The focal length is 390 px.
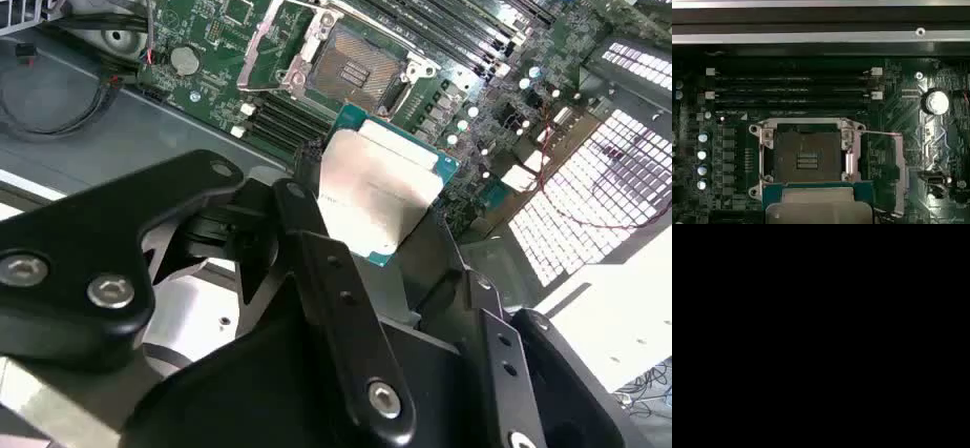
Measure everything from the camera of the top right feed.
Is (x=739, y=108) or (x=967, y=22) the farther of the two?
(x=739, y=108)

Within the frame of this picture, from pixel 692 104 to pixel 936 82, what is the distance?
0.22m

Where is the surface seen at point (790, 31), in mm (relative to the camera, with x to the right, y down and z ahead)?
(-16, -41, 194)

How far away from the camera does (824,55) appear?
34.2 centimetres

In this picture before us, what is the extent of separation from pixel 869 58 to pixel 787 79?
0.07 m

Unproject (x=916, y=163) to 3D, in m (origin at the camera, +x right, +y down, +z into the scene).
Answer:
(0.083, 0.044, 0.350)

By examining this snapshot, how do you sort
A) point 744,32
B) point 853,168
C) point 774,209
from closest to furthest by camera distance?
1. point 774,209
2. point 744,32
3. point 853,168

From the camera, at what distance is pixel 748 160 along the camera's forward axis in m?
0.34

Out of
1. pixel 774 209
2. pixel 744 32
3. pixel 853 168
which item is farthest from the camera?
pixel 853 168

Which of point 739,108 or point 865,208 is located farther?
point 739,108

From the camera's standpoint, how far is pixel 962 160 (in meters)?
0.35

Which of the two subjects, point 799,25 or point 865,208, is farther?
point 799,25

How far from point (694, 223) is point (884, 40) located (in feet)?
0.80

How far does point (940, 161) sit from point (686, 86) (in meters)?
0.23

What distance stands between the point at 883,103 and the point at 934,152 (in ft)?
0.20

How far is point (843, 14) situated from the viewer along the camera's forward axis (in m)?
0.19

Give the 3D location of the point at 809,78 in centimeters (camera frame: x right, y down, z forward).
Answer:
(-1.0, -3.0, 34.2)

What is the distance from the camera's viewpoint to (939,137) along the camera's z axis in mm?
350

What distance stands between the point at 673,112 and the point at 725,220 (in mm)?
106

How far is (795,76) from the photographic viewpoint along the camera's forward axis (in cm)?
34.2

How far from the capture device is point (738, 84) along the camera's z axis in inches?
13.36

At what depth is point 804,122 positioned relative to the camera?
1.127ft

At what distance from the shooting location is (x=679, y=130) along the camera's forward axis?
1.117ft
